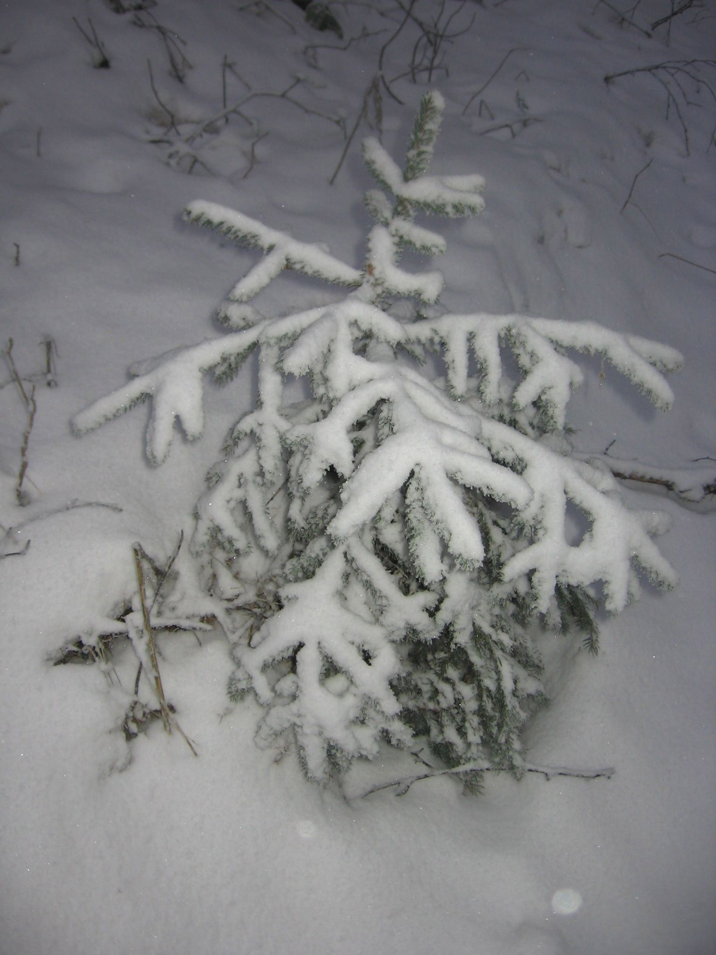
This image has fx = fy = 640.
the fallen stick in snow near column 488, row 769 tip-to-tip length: 14.7 inches
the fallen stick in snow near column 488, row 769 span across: 0.3 inches
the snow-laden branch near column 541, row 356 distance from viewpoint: 30.3 inches
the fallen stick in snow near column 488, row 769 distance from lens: 34.0 inches
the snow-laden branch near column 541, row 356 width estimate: 5.1 inches
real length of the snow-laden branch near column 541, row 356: 13.3 inches
